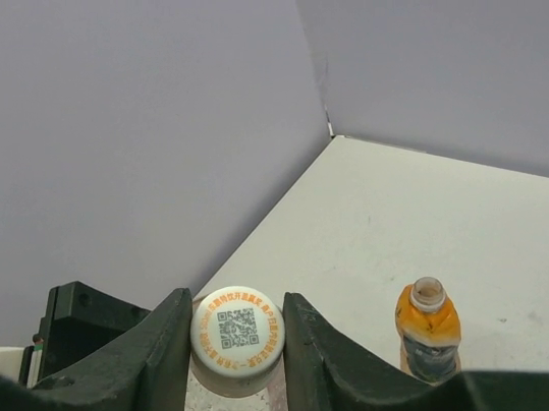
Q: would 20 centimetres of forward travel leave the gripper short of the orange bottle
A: No.
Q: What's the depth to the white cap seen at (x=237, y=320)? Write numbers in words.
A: Fourteen centimetres.
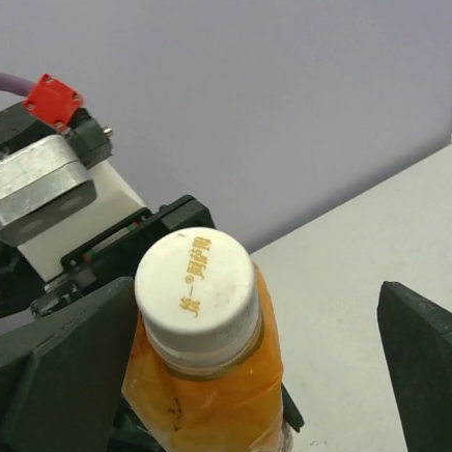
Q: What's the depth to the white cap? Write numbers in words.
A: Eleven centimetres.
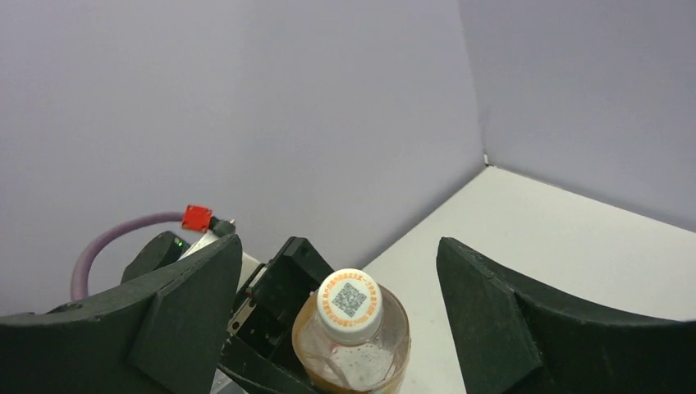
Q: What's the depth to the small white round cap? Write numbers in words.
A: Sixteen centimetres.
